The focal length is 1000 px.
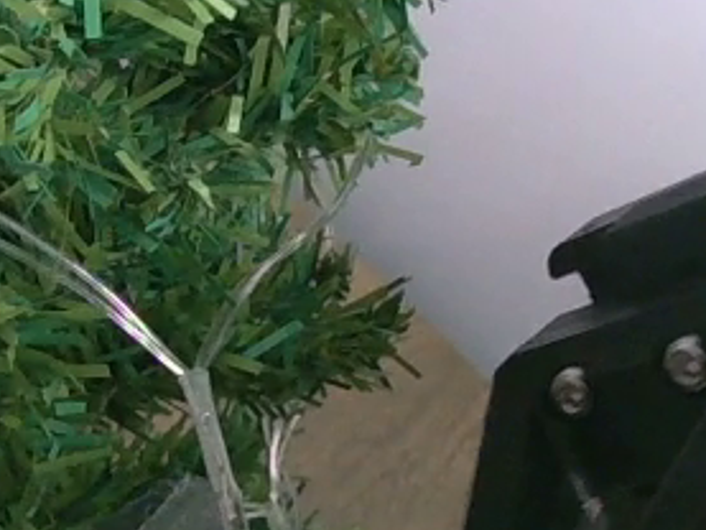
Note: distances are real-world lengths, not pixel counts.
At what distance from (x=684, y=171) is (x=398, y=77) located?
0.577 metres

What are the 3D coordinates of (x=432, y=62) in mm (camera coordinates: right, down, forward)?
(62, -159, 777)

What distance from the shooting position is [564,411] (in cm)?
14.3

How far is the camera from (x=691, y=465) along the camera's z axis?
10.8cm

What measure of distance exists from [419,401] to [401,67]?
0.545 metres

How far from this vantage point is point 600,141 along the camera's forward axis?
0.731 m

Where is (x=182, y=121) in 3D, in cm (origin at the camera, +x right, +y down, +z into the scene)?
(-2.8, -2.4, 17.2)

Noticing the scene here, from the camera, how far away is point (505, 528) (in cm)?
13.0

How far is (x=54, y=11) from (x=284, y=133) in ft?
0.204

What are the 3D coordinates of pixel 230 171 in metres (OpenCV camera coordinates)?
(-0.020, -0.016, 0.175)

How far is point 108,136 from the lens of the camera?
150 millimetres

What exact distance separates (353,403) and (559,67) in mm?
288

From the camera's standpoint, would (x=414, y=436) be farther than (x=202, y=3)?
Yes

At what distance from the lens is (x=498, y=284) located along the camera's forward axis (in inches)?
31.77

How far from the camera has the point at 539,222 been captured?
30.48 inches

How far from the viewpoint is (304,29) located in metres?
0.176

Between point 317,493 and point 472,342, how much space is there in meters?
0.272

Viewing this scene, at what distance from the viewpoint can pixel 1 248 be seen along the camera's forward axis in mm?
152

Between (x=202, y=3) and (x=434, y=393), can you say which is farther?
(x=434, y=393)
